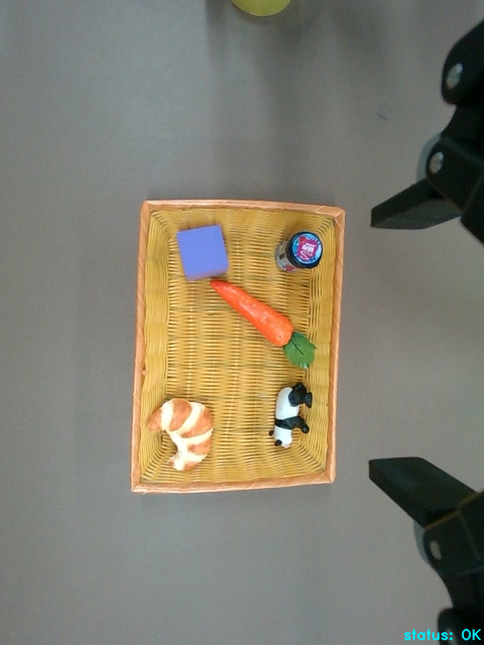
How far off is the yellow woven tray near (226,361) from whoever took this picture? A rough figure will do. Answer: roughly 59 cm
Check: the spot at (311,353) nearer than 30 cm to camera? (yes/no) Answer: no
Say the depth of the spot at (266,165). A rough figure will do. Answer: roughly 61 cm
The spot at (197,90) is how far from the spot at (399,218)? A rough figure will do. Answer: roughly 57 cm
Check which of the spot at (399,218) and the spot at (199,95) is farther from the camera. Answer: the spot at (199,95)
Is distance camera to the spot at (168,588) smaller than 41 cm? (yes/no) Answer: no
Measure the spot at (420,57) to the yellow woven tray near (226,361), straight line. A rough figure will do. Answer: roughly 59 cm
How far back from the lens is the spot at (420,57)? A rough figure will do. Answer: roughly 64 cm
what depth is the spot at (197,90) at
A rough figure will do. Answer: roughly 59 cm
